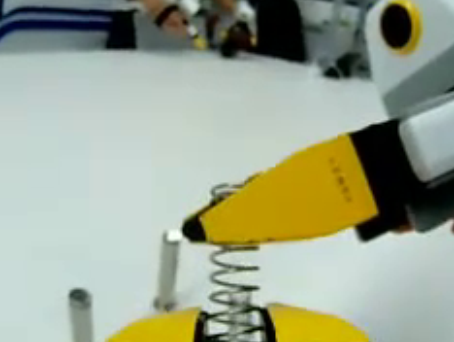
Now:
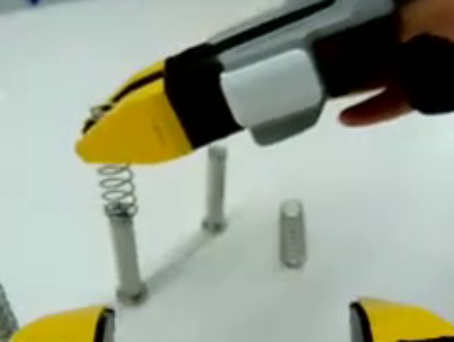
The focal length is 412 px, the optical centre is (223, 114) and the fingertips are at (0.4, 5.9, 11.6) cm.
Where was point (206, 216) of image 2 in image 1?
[157, 296]
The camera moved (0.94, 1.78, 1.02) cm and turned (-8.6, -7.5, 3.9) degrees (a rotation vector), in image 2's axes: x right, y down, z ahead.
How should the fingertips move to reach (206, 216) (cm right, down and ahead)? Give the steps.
Match in image 1: (157, 296)
Lens distortion: too large to triangulate
Depth by eye ≈ 26.1 cm
Right of the camera = (x − centre x) × depth / focal length = (206 − 223) × 26.1 / 412 = -1.1 cm
Down from the camera = (y − centre y) × depth / focal length = (216 − 114) × 26.1 / 412 = 6.5 cm
From the fingertips = (right, down, depth) − fingertips = (-1.1, 6.5, 26.1) − (0.4, 5.9, 11.6) = (-1.5, 0.6, 14.5) cm
Between the fingers? no
